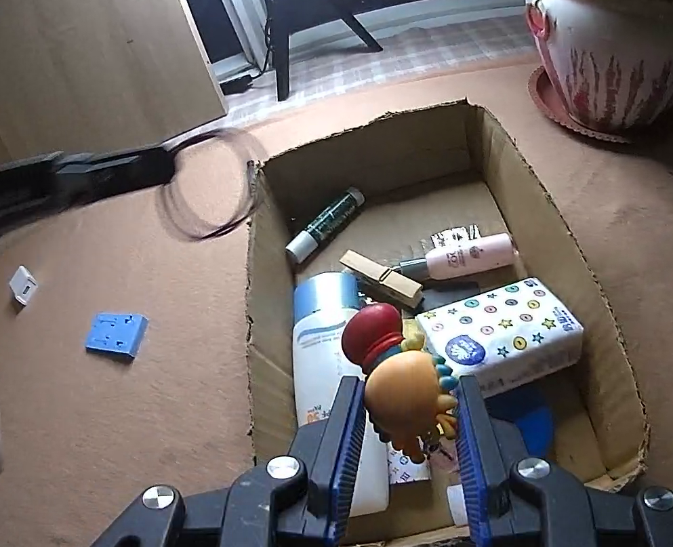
Checking: how far is the surface at column 75, row 261 from the surface at column 219, row 407? Answer in metres. A rough figure will do. Digits only.
0.31

Can you see whether the surface at column 598, row 469 or the surface at column 75, row 261 is farther from the camera?
surface at column 75, row 261

Which of the surface at column 478, row 366 and the surface at column 377, row 63 is at the greater distance from the camera?
surface at column 377, row 63

What distance is the surface at column 376, row 378 from the camera at? Answer in metres. A rough figure will do. Digits only.
0.11

In this image, is the surface at column 355, row 294 over 0.6 m away from the camera?
no

Calculate the distance from the surface at column 377, row 63 to the surface at column 355, row 294. Answer in metres. A rough figure will do. Digits only.
0.36

What's the depth of the surface at column 219, row 407 in this frame? Answer in metres. A rough figure will do. Digits only.
0.27

